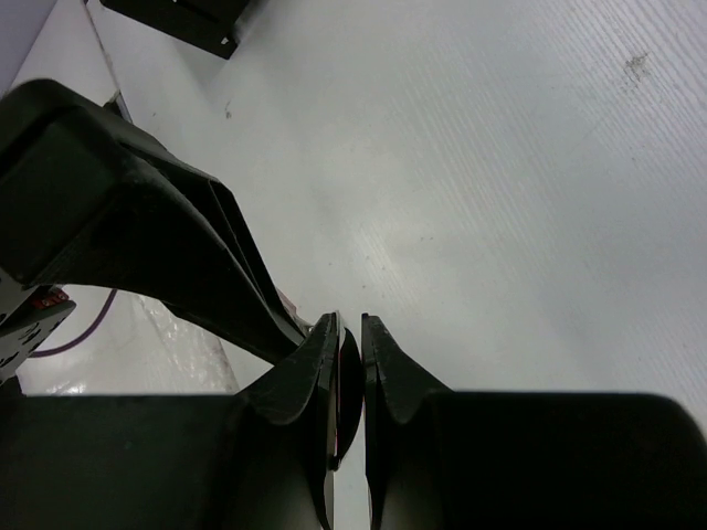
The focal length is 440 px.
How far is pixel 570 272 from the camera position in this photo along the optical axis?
29.5 cm

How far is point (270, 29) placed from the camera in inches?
16.37

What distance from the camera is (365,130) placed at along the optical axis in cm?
37.0

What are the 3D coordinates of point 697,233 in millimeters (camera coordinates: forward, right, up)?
(258, 209, 18)

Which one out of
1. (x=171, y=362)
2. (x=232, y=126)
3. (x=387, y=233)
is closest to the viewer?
(x=387, y=233)

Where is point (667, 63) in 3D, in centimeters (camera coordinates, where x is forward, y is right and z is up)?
(26.0, 19.2, 12.1)

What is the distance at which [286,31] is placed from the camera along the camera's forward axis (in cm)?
40.6

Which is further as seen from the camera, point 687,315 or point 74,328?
point 74,328

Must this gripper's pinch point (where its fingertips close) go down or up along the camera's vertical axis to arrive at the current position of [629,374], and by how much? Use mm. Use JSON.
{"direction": "down", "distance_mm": 52}

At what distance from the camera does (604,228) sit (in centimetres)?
28.3

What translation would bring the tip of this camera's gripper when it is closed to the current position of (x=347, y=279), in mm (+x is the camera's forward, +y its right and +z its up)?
(240, -2, 6)

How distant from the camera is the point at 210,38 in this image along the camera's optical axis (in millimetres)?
414

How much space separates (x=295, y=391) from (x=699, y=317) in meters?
0.285

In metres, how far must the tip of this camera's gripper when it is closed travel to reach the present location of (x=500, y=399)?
0.116

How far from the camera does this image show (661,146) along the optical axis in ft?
0.867

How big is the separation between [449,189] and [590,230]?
103 millimetres

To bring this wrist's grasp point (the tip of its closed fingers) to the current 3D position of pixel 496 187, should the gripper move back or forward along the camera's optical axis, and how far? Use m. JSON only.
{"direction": "forward", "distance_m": 0.168}

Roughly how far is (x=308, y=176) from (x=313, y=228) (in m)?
0.048

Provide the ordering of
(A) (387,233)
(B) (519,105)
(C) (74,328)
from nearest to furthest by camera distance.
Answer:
(B) (519,105)
(A) (387,233)
(C) (74,328)

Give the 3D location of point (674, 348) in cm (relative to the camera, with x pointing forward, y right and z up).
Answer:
(26.8, 20.2, -5.3)

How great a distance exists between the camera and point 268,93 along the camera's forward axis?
1.381 feet

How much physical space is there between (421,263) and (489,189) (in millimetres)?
78

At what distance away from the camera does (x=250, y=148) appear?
43.9cm

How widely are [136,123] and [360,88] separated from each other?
31.7cm

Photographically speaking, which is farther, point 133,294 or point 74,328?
point 74,328

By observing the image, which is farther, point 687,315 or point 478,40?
point 478,40

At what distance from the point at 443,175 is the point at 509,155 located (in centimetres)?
5.1
